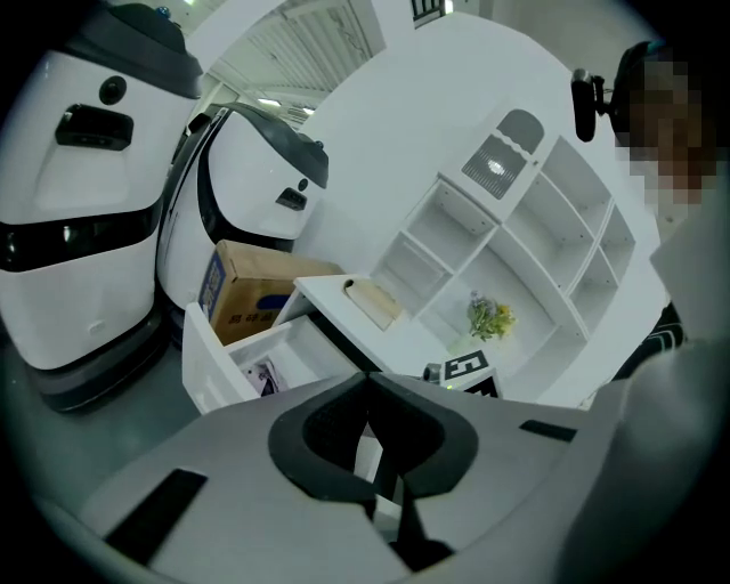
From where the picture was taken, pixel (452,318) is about 84.4 cm away.
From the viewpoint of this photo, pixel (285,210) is 65.0 cm away.
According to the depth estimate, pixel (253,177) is 44.9 cm from the camera.
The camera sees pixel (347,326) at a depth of 34.0 cm.
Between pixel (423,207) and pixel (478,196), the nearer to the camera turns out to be pixel (478,196).
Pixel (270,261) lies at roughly 48.9 cm from the camera.
